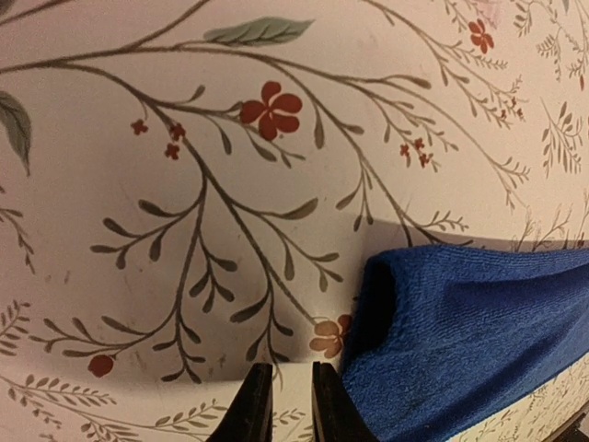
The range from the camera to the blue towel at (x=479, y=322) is 10.8 centimetres.
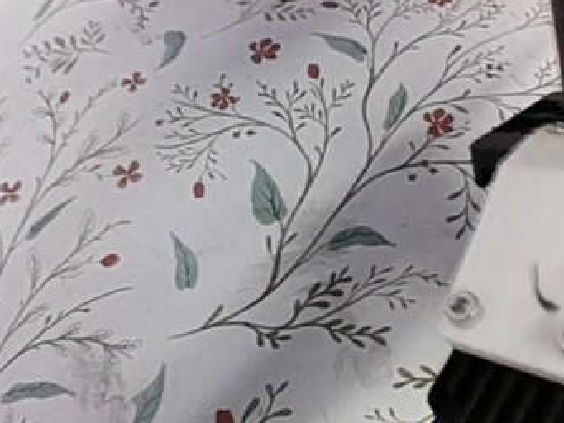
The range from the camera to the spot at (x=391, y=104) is 26.1 centimetres.
